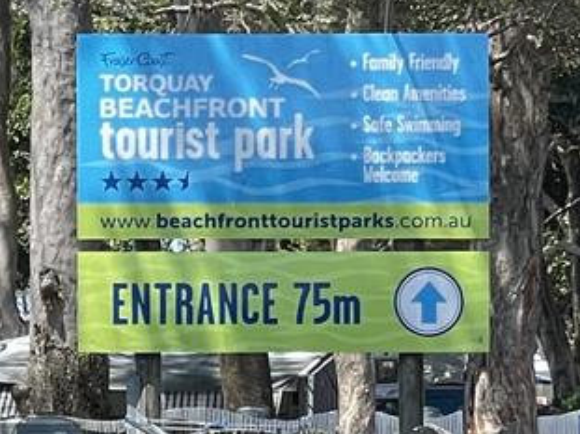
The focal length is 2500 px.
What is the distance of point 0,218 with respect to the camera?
137ft

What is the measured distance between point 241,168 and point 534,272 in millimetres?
8971

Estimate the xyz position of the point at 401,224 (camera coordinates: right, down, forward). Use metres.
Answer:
(0.78, 0.05, 17.46)

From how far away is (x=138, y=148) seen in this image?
1747cm

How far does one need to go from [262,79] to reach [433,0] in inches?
245

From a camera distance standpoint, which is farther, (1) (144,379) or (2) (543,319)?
(2) (543,319)

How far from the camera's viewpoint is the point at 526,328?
2532 centimetres

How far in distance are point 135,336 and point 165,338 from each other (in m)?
0.21

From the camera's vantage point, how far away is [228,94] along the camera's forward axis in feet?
57.5

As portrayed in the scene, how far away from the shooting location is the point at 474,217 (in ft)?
57.2

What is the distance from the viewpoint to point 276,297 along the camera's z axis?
17.4 meters

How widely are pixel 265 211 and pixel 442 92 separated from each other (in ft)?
4.89

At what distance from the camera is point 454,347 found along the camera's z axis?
17.4 meters

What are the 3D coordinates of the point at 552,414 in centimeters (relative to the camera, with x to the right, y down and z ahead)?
(432, 325, 4140)

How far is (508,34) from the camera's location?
24.0m

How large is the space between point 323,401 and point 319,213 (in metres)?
24.2

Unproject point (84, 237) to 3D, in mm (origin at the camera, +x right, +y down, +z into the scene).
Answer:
(-1435, 144, 17445)

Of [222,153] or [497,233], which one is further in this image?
[497,233]

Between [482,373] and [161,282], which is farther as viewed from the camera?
[482,373]

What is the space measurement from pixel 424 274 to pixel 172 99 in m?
2.15

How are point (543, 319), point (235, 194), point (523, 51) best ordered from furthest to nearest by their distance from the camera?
point (543, 319) → point (523, 51) → point (235, 194)

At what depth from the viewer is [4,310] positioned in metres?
43.4

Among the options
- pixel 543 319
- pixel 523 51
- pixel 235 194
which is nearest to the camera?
pixel 235 194
